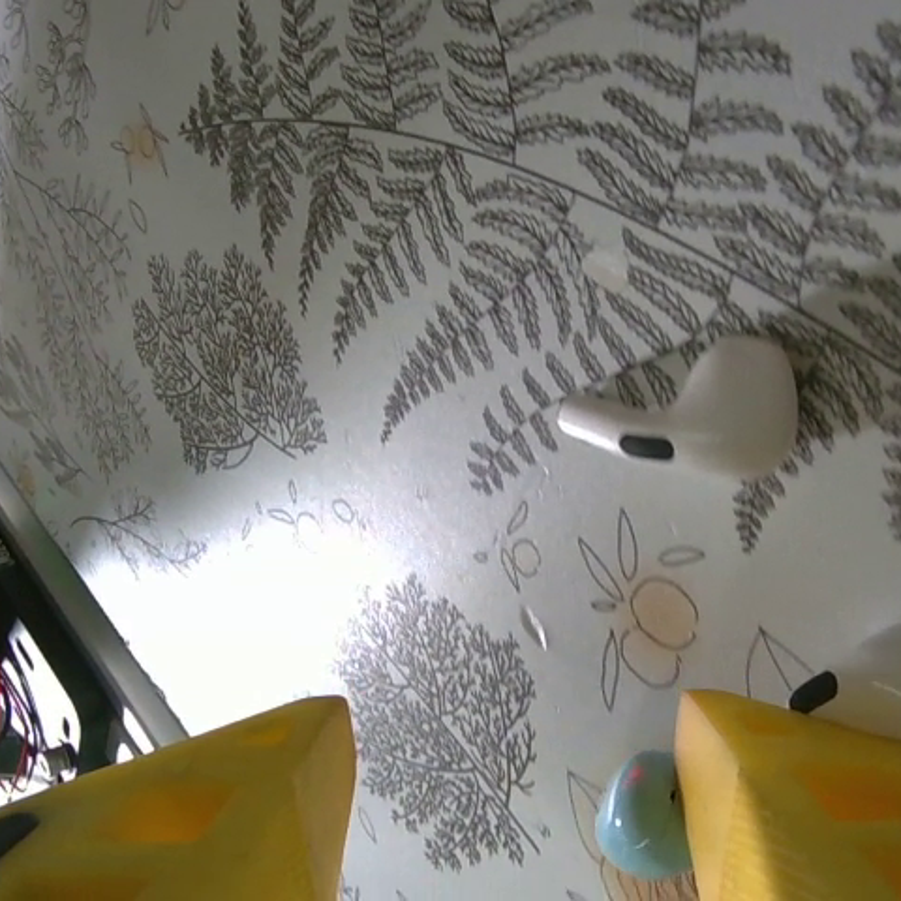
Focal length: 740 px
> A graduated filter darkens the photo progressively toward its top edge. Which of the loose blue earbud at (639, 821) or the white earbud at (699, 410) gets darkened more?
The white earbud.
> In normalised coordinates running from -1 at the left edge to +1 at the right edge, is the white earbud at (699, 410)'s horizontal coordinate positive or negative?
Positive.
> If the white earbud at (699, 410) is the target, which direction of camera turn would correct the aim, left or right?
Right.
